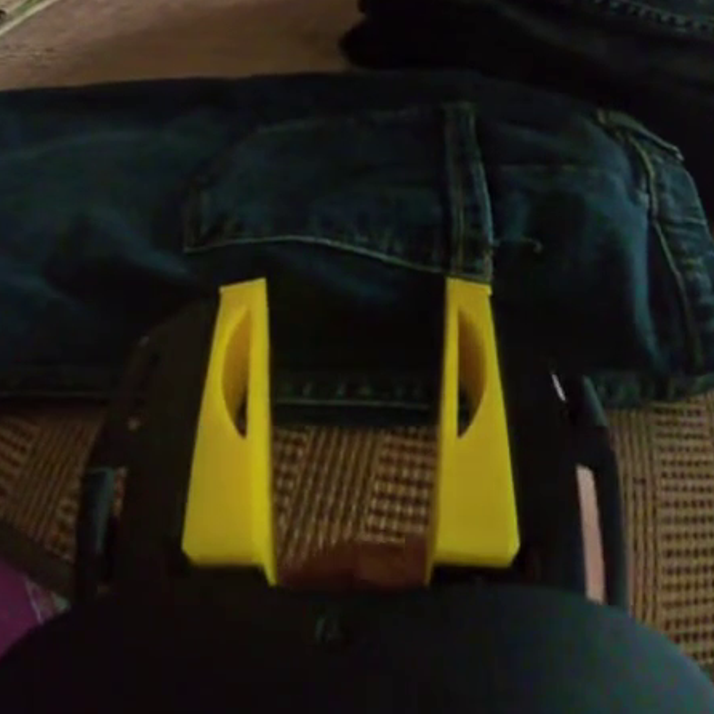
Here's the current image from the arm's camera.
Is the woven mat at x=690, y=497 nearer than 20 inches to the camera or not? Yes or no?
Yes
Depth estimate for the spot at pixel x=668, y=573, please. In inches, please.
7.1 inches
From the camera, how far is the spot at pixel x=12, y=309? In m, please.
0.218 metres
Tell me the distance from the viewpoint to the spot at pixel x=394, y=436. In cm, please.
21.3 centimetres
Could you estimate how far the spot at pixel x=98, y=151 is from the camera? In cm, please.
31.6 centimetres
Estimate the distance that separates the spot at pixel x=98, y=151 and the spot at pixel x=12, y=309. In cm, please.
17.4 centimetres
